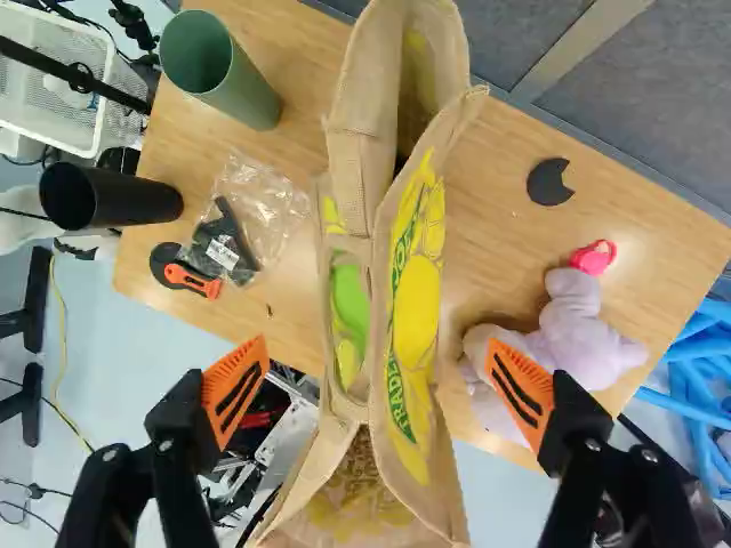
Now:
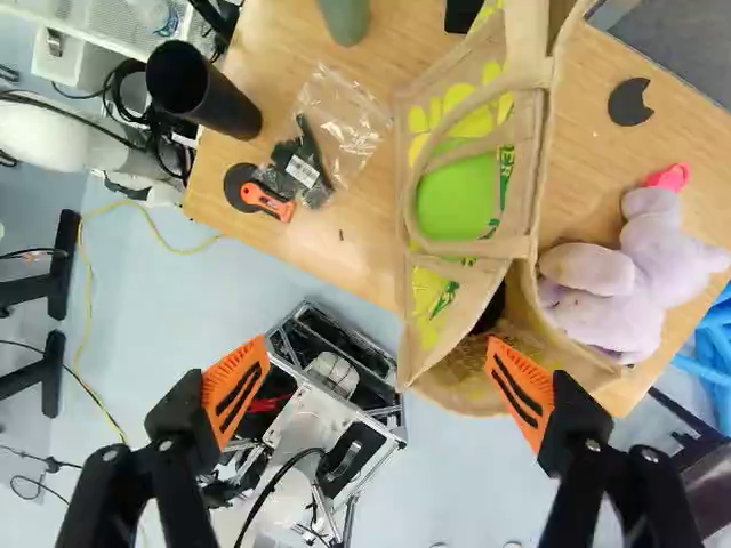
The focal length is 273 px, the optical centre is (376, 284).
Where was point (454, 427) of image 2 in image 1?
hidden
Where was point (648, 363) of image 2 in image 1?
hidden
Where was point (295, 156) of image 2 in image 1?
[214, 241]
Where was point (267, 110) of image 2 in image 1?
[188, 192]
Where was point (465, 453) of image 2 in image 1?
hidden
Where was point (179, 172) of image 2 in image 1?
hidden
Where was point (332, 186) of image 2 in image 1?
[256, 265]
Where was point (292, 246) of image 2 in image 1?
[222, 320]
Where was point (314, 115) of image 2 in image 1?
[233, 198]
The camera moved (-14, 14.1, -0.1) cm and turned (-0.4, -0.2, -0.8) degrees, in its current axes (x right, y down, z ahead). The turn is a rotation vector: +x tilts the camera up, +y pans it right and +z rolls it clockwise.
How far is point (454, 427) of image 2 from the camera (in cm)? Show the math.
Same point in image 1: hidden, so can't triangulate
Depth ≈ 142.1 cm
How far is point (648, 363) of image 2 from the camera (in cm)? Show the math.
Same point in image 1: hidden, so can't triangulate
Depth ≈ 56.7 cm
